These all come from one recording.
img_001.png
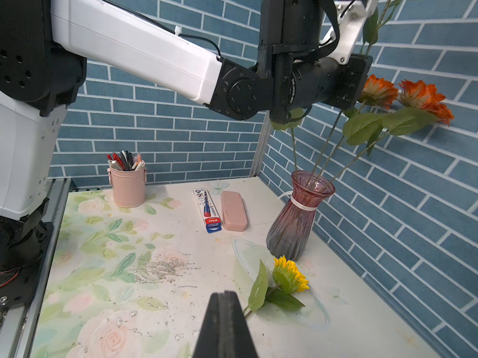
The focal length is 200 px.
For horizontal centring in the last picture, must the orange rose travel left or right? Left.
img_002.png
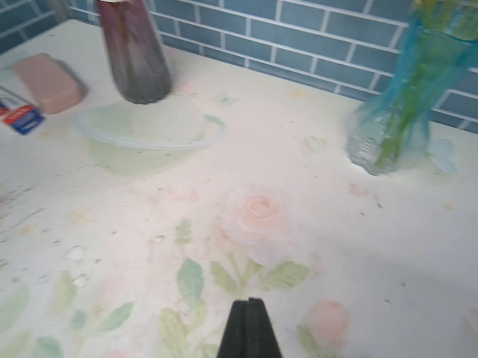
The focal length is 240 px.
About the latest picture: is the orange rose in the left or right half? Right.
